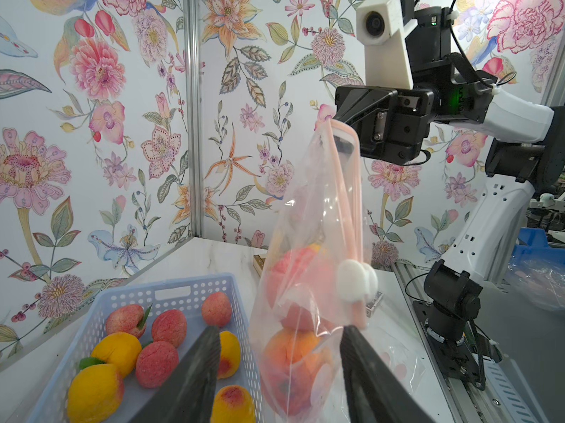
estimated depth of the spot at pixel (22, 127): 41.3 centimeters
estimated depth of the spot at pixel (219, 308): 47.1 centimeters
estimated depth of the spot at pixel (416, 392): 40.1 centimeters
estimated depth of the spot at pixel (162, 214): 78.4 centimeters
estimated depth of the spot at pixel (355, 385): 8.2 centimeters
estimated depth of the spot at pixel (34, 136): 43.0 centimeters
